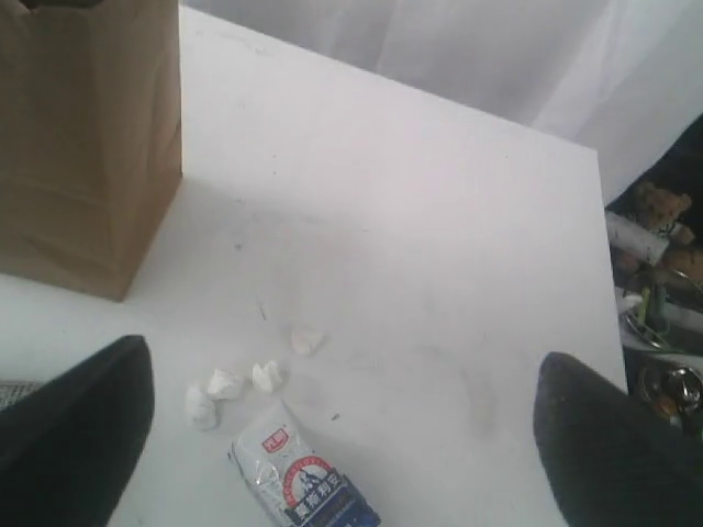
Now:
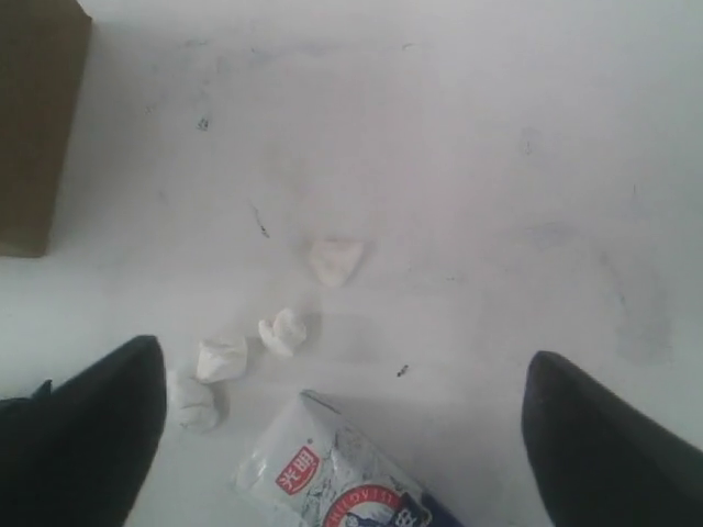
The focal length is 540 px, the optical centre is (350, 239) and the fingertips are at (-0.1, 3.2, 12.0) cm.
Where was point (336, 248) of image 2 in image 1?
[308, 330]
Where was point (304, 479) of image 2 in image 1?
[278, 445]
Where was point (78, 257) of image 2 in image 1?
[143, 307]
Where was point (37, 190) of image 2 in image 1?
[130, 261]
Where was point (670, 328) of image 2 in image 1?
[497, 420]
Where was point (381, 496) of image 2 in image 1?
[321, 464]
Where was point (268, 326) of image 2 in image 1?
[260, 368]
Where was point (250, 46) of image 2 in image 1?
[273, 210]
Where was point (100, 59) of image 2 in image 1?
[183, 198]
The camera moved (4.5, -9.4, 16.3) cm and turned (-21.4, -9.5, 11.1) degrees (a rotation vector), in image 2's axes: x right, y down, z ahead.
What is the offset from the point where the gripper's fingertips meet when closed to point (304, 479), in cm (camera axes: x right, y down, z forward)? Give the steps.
Same point in image 1: (278, 445)
Lens distortion: small
Corrected for the turn = (278, 445) rotated by (21.4, 9.5, -11.1) degrees = (389, 235)
Shift in y = 235 - 479 = -244 px
Pixels from centre = 235 - 239 = -4 px
Depth = (focal length × move down - pixels from centre × move ahead) / shift = (540 × (-9.4) - (-4) × 16.3) / (-244) = (-5076 - (-65.2)) / (-244) = -5010.8 / (-244) = 20.5 cm
Right of the camera = (x - centre x) × depth / focal length = (304 - 350) × 20.5 / 540 = -1.7 cm
Down from the camera = (y - centre y) × depth / focal length = (479 - 239) × 20.5 / 540 = 9.1 cm
From the fingertips = (right, down, depth) - fingertips = (-1.7, 9.1, 20.5) - (-0.1, 3.2, 12.0) = (-1.6, 5.9, 8.5) cm
Would closing now pinch that exact spot? no
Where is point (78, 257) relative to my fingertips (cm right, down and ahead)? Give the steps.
Same point in image 1: (143, 307)
Lens distortion: small
Corrected for the turn = (143, 307) rotated by (21.4, 9.5, -11.1) degrees = (236, 134)
Shift in x = 236 - 78 = 158 px
Pixels from centre = 236 - 350 = -114 px
Depth = (focal length × move right - pixels from centre × move ahead) / shift = (540 × 4.5 - (-114) × 16.3) / 158 = (2430 - (-1858.2)) / 158 = 4288.2 / 158 = 27.1 cm
Right of the camera ≈ -13.5 cm
Down from the camera ≈ 0.9 cm
From the fingertips = (right, down, depth) - fingertips = (-13.5, 0.9, 27.1) - (-0.1, 3.2, 12.0) = (-13.4, -2.3, 15.1) cm
Would closing now pinch that exact spot? no
